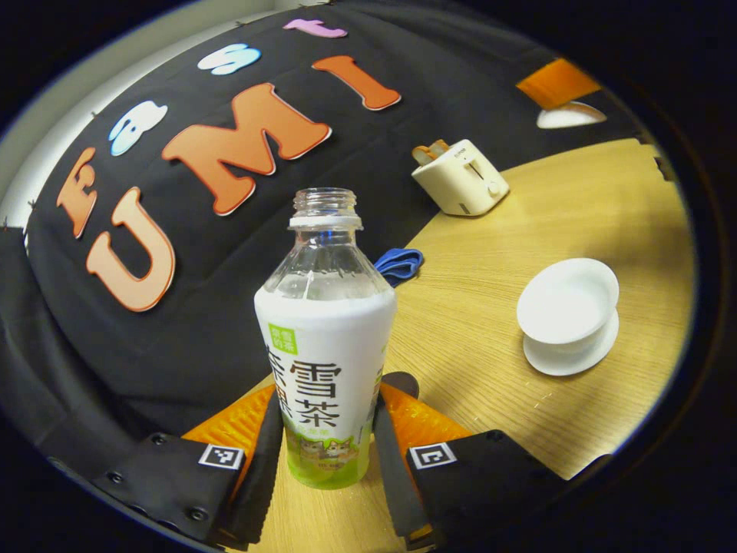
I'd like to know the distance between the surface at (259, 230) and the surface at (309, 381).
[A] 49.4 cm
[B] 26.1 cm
A
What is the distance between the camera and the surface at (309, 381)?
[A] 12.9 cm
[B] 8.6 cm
B
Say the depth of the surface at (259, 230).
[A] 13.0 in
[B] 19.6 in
B
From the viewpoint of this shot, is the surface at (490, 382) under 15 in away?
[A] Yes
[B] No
A
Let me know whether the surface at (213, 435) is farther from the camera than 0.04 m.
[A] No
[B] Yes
B
